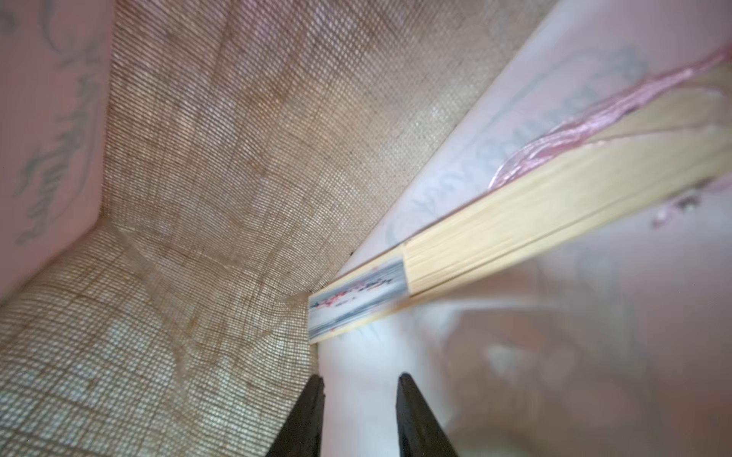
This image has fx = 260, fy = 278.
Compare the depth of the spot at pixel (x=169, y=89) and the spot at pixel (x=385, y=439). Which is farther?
The spot at pixel (x=385, y=439), I'd say.
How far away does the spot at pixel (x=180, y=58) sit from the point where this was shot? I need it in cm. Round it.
Roughly 10 cm.
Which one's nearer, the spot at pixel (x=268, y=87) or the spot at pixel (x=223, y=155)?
The spot at pixel (x=268, y=87), by the look of it.
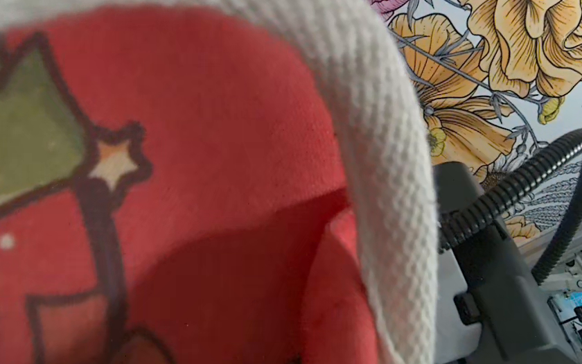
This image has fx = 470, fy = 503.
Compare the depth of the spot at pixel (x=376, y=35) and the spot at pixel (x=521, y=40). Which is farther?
The spot at pixel (x=521, y=40), I'd say.
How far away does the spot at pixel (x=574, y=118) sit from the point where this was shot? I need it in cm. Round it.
Roughly 68 cm.
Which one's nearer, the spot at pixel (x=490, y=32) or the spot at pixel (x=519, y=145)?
The spot at pixel (x=490, y=32), by the look of it.
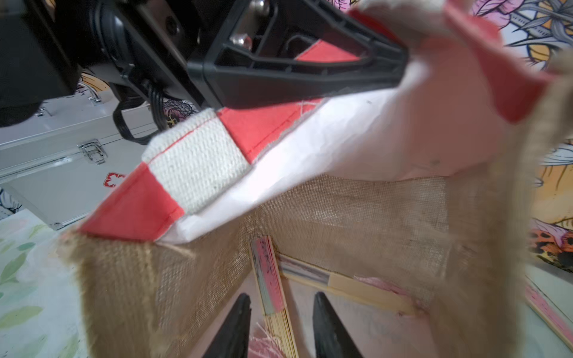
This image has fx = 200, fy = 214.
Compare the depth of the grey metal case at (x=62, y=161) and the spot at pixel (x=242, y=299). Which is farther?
The grey metal case at (x=62, y=161), I'd say.
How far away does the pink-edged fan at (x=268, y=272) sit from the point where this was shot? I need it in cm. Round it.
Roughly 30 cm.
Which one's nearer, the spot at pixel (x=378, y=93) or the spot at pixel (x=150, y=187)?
The spot at pixel (x=378, y=93), by the look of it.
